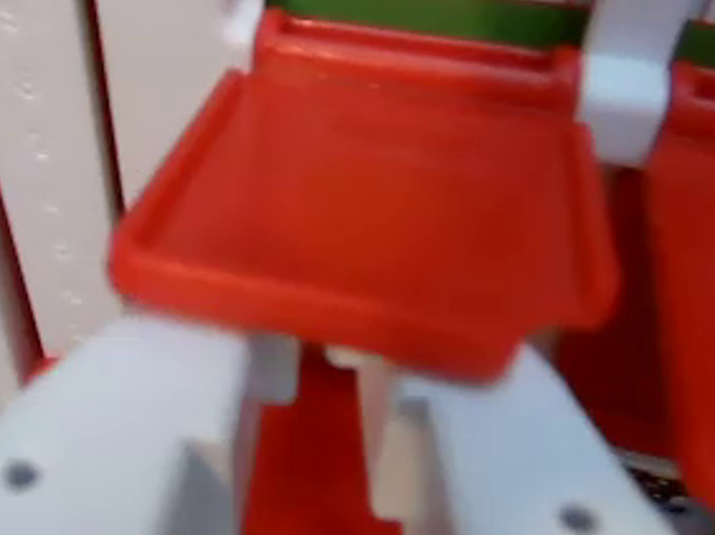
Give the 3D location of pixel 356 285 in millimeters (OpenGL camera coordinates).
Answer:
(0, -1, -52)

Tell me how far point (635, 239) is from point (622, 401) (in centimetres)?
1.8

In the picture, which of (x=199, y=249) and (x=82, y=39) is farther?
(x=82, y=39)

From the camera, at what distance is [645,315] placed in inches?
3.14

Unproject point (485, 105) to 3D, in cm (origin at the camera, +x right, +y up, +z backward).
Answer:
(1.0, 1.3, -6.9)

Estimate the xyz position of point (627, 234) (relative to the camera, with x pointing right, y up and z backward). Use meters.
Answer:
(0.022, 0.003, -0.075)

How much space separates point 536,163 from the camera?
0.063 m

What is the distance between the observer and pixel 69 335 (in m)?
0.111

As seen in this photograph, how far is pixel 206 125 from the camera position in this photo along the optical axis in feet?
0.199

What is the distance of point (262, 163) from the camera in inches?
2.31

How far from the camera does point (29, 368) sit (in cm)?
11.9

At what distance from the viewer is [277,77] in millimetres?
70

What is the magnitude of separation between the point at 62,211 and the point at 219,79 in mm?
34

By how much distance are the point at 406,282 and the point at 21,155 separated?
0.054 metres

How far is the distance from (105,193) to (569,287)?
0.054m

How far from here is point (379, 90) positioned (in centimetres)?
6.9

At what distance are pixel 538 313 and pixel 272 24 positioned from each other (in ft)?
0.112

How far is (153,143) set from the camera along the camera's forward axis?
0.268 ft
